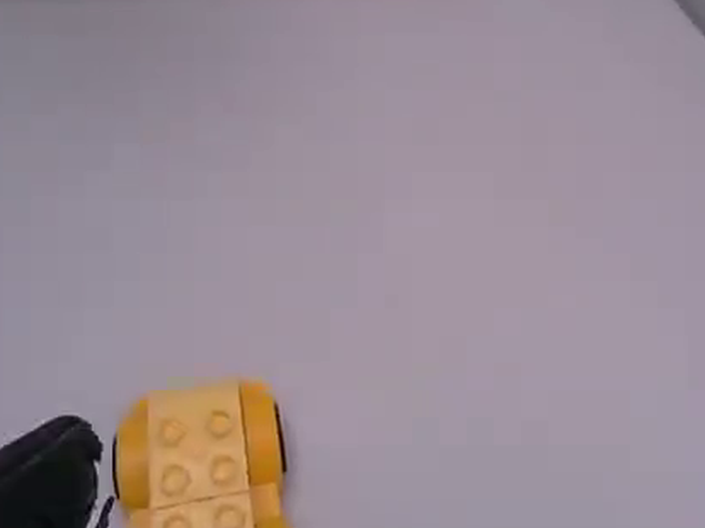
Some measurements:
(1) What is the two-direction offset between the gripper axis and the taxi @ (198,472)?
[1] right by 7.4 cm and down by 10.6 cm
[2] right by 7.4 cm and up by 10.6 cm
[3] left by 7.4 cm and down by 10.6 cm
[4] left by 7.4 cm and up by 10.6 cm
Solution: 3
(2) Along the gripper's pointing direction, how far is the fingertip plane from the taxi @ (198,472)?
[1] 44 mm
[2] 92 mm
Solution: 2
